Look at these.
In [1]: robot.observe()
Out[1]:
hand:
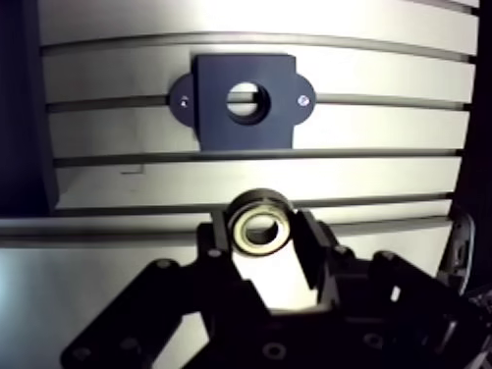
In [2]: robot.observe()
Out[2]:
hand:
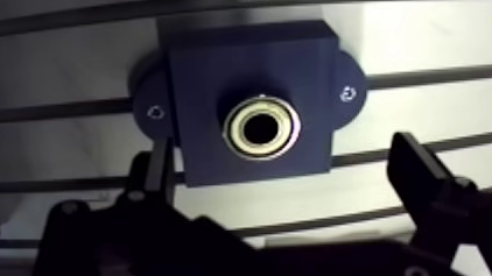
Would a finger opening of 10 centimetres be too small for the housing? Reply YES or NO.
NO
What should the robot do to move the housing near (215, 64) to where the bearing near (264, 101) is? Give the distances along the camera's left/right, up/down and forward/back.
2.1 centimetres right, then 1.6 centimetres down, then 0.2 centimetres forward
